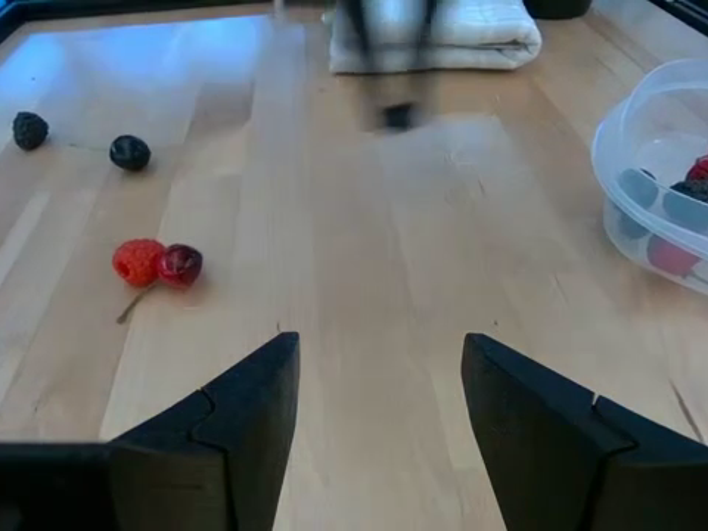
- forward reach from the gripper tips to the blackberry at pixel 30,127: 26.4 cm
- the red cherry at pixel 180,260 left-right offset from the fingertips: left by 9.1 cm
- required lateral move for the blackberry at pixel 30,127: left
- the red cherry at pixel 180,260 forward distance from tips along the approach axis: 13.0 cm
